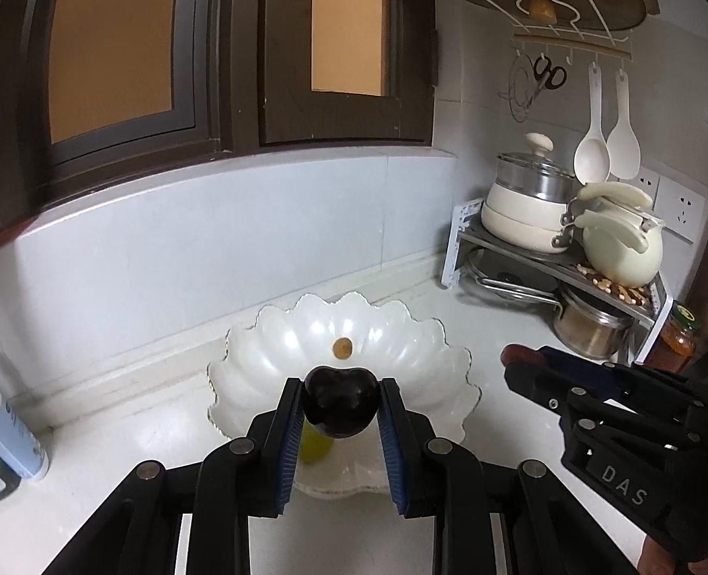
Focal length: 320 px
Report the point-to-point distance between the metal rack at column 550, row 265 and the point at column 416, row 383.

Approx. 287 mm.

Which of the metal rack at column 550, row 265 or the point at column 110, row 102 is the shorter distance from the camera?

The point at column 110, row 102.

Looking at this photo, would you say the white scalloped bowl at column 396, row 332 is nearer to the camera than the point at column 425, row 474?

No.

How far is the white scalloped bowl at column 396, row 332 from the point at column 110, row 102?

Approx. 527 mm.

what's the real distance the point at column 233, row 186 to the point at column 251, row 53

Approx. 196 mm.

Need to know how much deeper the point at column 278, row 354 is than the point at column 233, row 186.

Approx. 56 mm.

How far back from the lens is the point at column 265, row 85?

Approx. 353 mm.

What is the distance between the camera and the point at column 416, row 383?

Approx. 365 mm.

